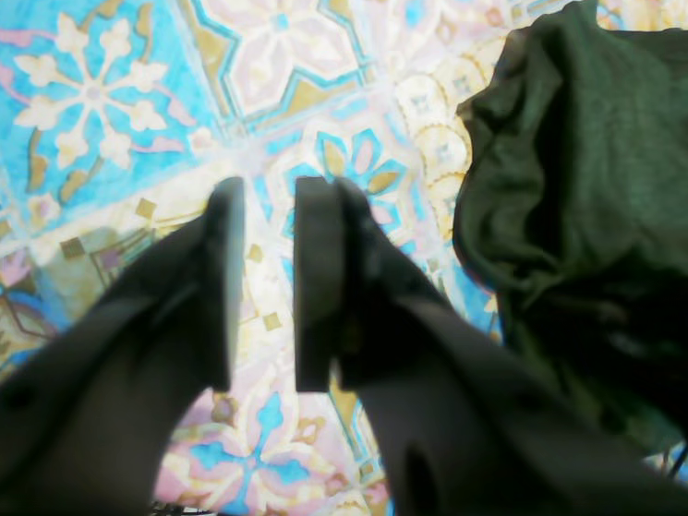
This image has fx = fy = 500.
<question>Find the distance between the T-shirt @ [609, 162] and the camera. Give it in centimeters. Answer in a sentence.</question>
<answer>The camera sees the T-shirt @ [609, 162] at a depth of 29.3 centimetres.</answer>
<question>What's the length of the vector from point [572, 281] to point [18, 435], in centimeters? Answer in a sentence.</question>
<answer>The distance from point [572, 281] to point [18, 435] is 29.0 centimetres.</answer>
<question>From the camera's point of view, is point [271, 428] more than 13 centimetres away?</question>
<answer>yes</answer>
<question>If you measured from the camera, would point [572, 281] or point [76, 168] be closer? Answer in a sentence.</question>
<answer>Looking at point [572, 281] and point [76, 168], what sits nearer the lens is point [76, 168].</answer>
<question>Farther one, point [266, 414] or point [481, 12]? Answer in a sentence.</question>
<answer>Of point [266, 414] and point [481, 12], the one sitting further away is point [481, 12].</answer>
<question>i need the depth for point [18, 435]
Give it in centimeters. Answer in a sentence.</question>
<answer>By my estimate, point [18, 435] is 5.3 centimetres from the camera.</answer>
